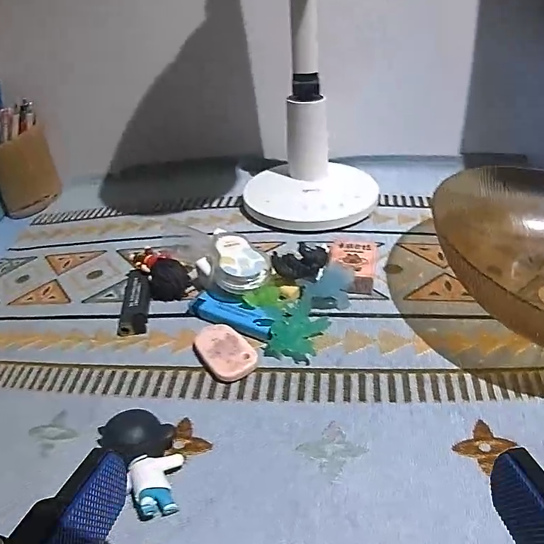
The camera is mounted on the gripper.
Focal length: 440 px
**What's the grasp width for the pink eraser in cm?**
Edge to edge, the pink eraser spans 3.6 cm.

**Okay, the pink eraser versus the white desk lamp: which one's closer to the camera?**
Checking the pink eraser against the white desk lamp, the one with less depth is the pink eraser.

